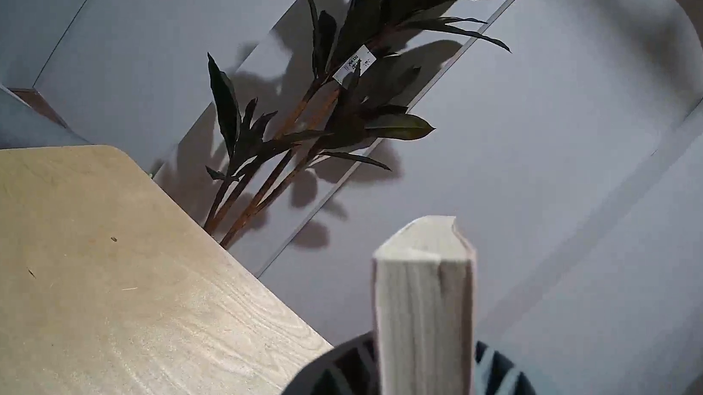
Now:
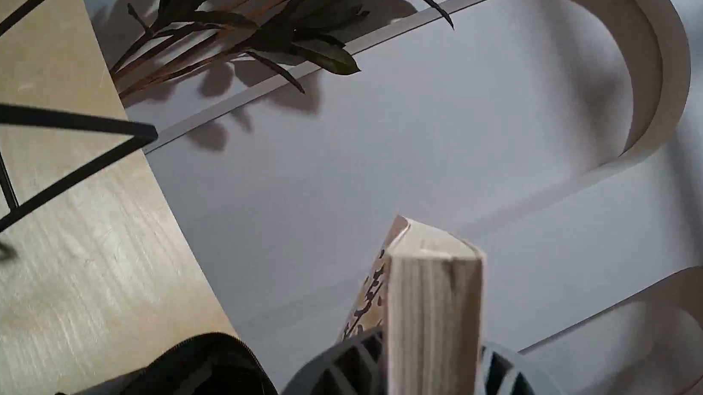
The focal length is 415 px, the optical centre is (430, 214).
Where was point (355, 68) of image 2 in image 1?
[428, 128]
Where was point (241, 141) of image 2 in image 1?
[341, 229]
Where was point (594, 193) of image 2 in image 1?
[700, 146]
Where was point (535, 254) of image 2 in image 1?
[663, 228]
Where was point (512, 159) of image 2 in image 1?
[602, 142]
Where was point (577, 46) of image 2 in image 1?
[622, 3]
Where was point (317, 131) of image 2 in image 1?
[405, 191]
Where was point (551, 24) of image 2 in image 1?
out of view
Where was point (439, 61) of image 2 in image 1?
[495, 78]
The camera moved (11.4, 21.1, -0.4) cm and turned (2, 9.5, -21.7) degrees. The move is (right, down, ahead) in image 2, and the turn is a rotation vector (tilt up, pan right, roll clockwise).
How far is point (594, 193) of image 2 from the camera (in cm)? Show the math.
Same point in image 1: (700, 146)
Lens distortion: too large to triangulate
Depth: about 152.6 cm
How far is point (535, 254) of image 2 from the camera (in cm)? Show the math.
Same point in image 1: (663, 228)
Lens distortion: too large to triangulate
Depth: about 154.3 cm
